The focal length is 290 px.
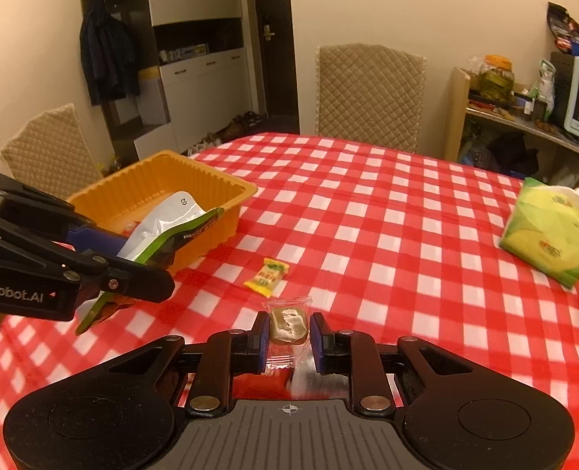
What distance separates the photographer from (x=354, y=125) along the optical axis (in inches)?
43.32

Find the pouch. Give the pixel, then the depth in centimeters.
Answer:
(161, 222), 15.6 centimeters

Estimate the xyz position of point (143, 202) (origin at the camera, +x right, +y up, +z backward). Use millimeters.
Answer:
(-257, 60, -465)

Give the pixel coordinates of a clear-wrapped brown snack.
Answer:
[288,323]

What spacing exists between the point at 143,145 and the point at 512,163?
7.533ft

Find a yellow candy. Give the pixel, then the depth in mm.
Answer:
[267,278], 302 mm

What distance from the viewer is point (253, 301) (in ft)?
0.944

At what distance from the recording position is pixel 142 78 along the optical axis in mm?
1881

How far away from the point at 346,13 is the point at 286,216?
1138 millimetres

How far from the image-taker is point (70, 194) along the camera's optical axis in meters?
1.047

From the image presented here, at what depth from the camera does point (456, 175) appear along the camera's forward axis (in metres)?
0.476

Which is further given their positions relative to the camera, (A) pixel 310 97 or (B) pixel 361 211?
(A) pixel 310 97

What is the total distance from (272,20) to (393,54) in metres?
2.337

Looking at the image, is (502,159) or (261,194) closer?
(261,194)

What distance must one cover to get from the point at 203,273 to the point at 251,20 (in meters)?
3.166

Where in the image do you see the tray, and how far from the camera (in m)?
[212, 172], 0.388 m

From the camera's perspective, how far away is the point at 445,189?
437 millimetres

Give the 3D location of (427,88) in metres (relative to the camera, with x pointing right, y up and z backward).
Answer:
(0.591, 0.637, -1.036)

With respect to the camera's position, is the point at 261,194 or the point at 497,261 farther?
the point at 261,194

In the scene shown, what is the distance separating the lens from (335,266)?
12.56 inches

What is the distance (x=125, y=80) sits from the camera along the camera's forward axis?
170.0 centimetres
